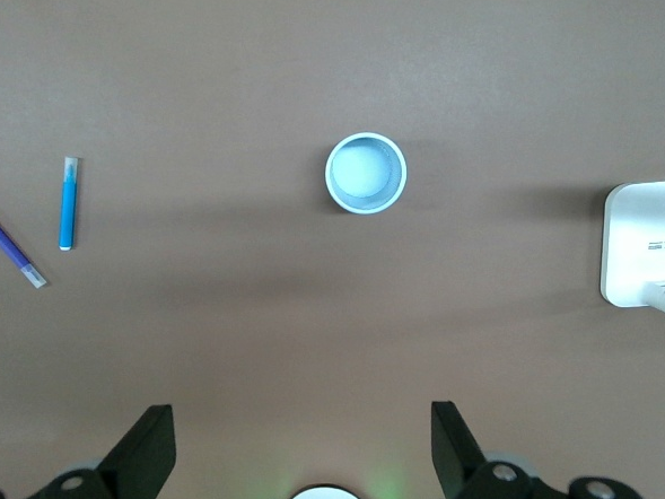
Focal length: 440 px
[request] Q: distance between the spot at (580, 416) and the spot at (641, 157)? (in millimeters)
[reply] About 383 mm
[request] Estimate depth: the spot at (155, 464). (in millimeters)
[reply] About 132 mm
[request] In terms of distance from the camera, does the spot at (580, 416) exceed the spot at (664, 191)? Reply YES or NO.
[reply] YES
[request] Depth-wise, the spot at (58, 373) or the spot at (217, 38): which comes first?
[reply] The spot at (217, 38)
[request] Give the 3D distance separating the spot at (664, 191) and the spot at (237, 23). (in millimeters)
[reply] About 582 mm
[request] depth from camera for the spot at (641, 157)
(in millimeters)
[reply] About 558 mm
